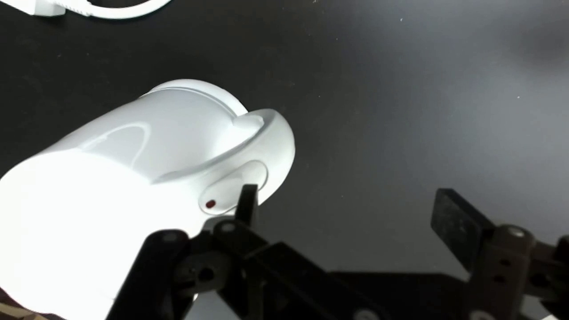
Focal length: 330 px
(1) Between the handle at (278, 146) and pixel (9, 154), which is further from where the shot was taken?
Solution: pixel (9, 154)
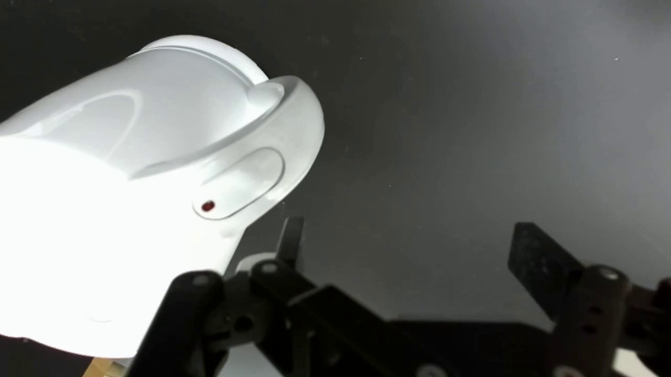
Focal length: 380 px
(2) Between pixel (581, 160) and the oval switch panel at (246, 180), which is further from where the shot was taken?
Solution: pixel (581, 160)
